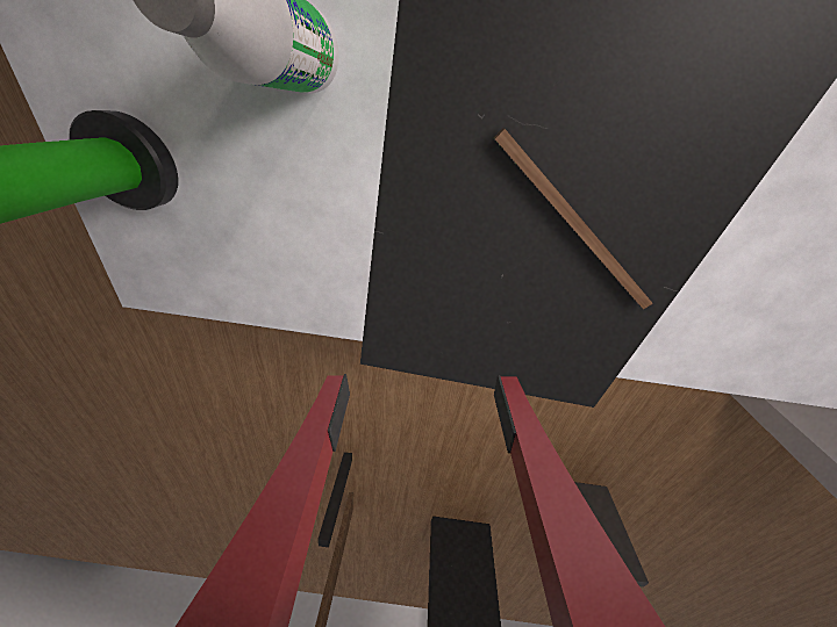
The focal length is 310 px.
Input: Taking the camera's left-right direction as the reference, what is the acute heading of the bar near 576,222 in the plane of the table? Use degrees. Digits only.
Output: 42
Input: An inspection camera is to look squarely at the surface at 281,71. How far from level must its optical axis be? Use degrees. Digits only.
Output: 0
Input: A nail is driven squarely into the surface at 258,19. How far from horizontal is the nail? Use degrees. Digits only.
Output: 28
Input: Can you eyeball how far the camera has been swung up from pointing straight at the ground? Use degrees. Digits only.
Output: 33
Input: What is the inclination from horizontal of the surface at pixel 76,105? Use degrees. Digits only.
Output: 0
